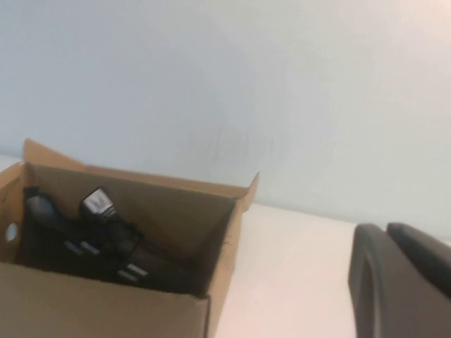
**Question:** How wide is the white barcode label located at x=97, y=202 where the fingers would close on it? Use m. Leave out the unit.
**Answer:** 0.028

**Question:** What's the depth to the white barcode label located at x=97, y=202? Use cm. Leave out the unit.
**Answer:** 54.9

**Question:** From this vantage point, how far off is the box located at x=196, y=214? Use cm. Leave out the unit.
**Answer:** 58.9

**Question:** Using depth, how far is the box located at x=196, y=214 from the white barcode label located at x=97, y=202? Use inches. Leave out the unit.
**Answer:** 5.2

